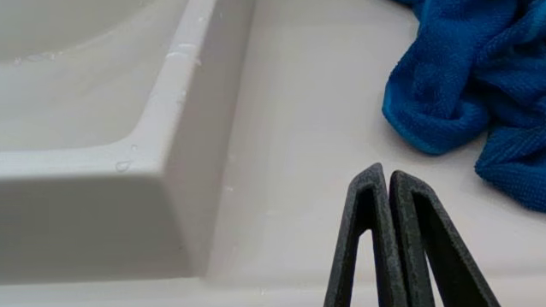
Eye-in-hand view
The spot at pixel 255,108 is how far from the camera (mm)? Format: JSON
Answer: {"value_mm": 325}
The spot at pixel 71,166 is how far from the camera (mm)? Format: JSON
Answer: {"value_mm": 198}
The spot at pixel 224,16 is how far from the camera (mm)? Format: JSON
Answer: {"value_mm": 337}
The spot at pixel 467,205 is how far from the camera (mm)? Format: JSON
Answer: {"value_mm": 238}
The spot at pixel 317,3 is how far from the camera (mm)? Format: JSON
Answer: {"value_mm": 436}
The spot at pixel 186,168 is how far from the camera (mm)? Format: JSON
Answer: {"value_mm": 224}
